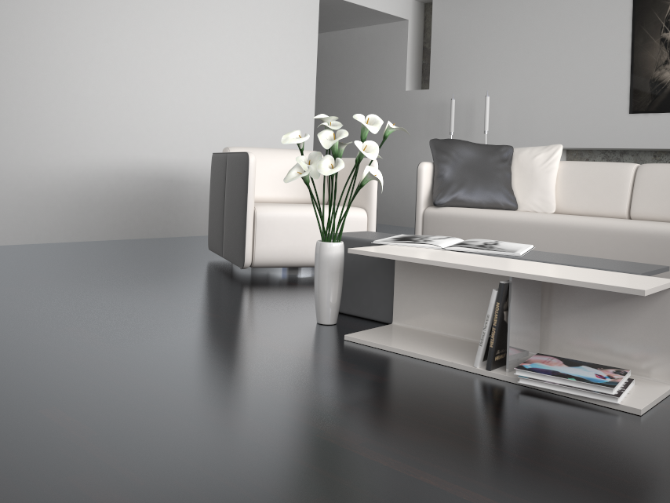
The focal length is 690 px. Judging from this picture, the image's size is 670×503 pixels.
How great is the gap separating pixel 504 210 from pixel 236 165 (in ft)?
5.35

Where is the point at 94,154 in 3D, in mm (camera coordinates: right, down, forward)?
(-1727, -688, 4868)

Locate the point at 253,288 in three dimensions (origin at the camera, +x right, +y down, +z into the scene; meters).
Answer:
(-0.39, 0.17, 3.36)

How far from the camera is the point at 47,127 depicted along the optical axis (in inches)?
181

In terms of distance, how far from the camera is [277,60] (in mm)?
6018

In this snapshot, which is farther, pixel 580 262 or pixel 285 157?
pixel 285 157

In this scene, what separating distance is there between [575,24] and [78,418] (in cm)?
580

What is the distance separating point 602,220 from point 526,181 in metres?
0.81

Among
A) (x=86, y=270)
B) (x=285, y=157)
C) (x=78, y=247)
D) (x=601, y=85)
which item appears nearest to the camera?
(x=86, y=270)

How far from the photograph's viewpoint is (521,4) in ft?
21.1

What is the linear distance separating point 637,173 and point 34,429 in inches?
145

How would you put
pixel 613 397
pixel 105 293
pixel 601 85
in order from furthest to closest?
pixel 601 85 → pixel 105 293 → pixel 613 397

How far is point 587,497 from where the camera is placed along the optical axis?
136cm

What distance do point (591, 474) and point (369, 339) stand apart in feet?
3.37

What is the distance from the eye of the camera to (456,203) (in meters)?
4.34

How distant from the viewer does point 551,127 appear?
6338 millimetres

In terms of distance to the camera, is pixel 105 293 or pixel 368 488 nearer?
pixel 368 488

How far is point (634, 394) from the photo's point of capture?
1.95 metres

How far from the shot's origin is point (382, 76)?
763cm

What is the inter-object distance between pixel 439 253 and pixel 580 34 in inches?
180

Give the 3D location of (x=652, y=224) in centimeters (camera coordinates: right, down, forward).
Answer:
(159, -14, 353)

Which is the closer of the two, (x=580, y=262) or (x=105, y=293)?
(x=580, y=262)

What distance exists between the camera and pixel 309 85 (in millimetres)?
6347
